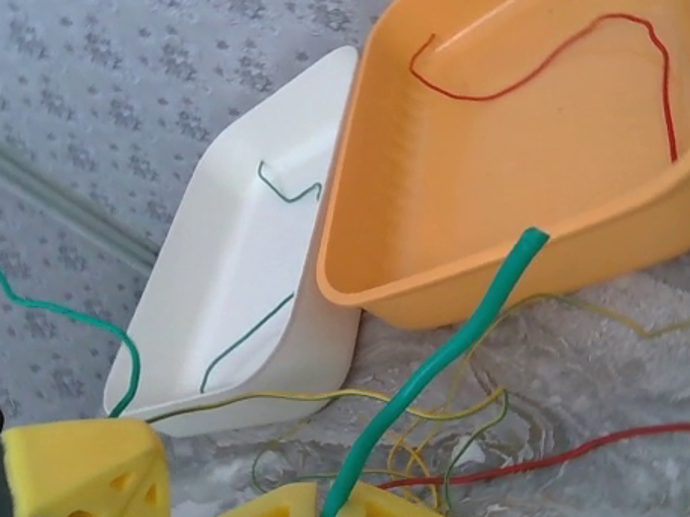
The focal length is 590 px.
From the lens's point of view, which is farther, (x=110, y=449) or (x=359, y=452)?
(x=110, y=449)

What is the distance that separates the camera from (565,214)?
1.210 feet

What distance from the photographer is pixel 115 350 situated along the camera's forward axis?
0.830 metres

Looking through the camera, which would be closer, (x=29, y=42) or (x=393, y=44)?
(x=393, y=44)

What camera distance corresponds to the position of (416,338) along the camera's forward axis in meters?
0.405

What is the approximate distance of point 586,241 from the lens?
282 millimetres

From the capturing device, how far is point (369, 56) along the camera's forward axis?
0.535 metres

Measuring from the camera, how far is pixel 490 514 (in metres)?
0.297

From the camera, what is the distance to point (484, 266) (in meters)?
0.299

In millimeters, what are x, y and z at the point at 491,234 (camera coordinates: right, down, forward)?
(98, -16, 403)

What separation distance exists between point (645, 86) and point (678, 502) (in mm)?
253

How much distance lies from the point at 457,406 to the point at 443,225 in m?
0.145

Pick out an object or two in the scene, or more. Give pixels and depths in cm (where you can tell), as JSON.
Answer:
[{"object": "green strand", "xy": [436, 367]}, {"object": "single red cable", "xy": [544, 62]}, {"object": "orange tray", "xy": [509, 157], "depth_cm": 43.3}, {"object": "thin green wire", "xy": [241, 342]}]

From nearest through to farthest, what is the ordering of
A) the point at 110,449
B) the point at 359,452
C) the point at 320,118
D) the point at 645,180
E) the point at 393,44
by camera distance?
the point at 359,452 < the point at 110,449 < the point at 645,180 < the point at 393,44 < the point at 320,118

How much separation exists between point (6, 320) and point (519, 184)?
65.2 centimetres

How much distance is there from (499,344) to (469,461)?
7.2 centimetres

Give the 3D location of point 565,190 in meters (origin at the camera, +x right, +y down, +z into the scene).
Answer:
(0.138, -0.042, 0.379)

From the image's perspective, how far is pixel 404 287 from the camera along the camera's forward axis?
328mm
